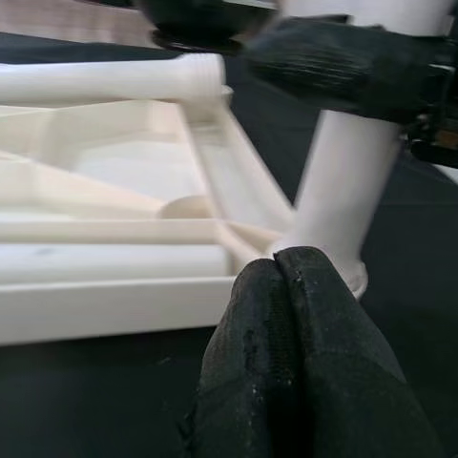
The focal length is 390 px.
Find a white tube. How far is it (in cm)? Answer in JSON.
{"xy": [193, 75], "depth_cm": 35.5}
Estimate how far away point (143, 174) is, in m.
0.300
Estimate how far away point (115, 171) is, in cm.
29.8
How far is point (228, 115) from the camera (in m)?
0.369
